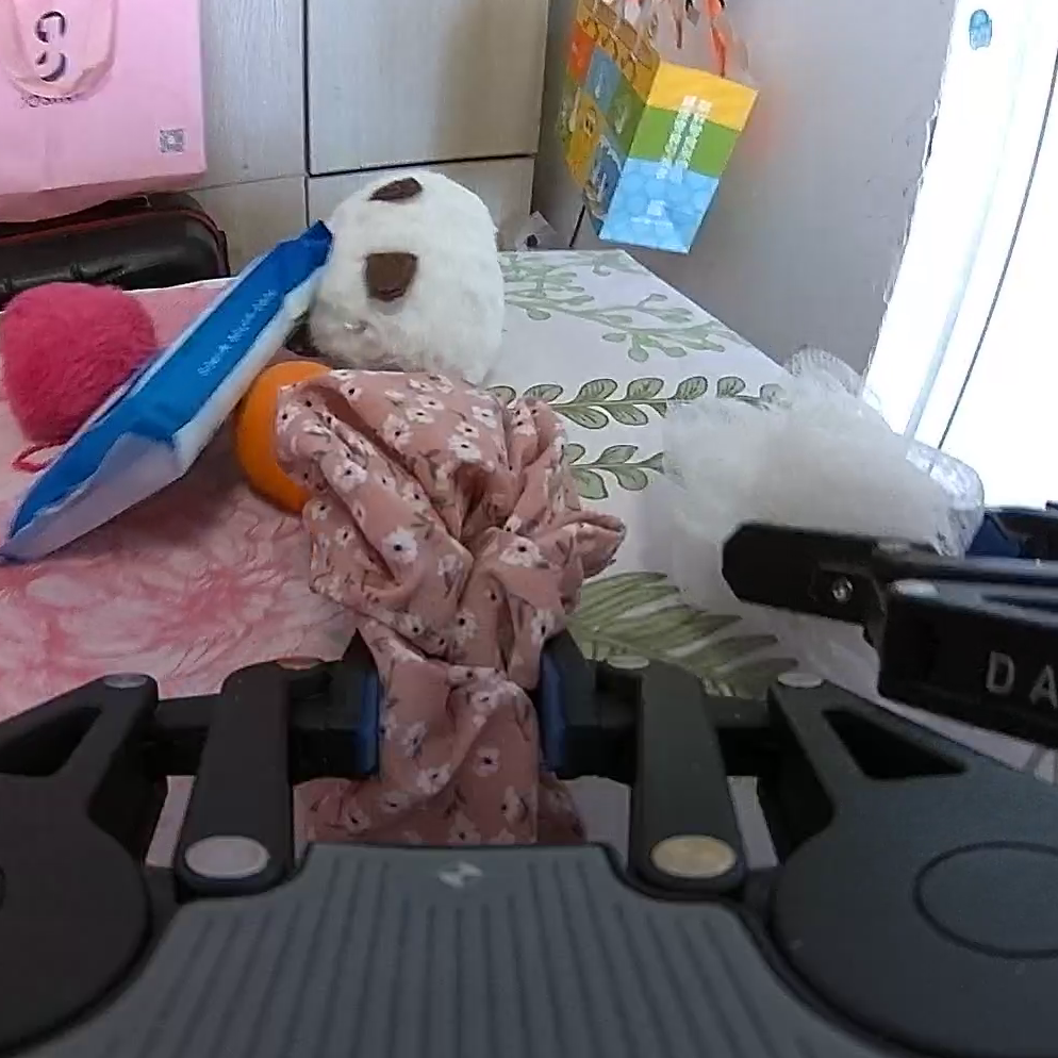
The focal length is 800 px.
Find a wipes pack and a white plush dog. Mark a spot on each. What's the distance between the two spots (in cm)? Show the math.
Wipes pack: at (159, 422), depth ≈ 17.5 cm
White plush dog: at (413, 292), depth ≈ 24.6 cm
Offset in the image plane ≈ 7.0 cm
Depth offset = 24.6 − 17.5 = 7.1 cm
Straight-line distance = √(offset in the image plane² + depth offset²) = √(7.0² + 7.1²) = 10.0 cm
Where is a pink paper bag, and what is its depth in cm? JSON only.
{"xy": [59, 85], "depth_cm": 67.7}
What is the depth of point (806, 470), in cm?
17.0
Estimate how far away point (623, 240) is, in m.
0.76
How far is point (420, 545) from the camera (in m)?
0.13
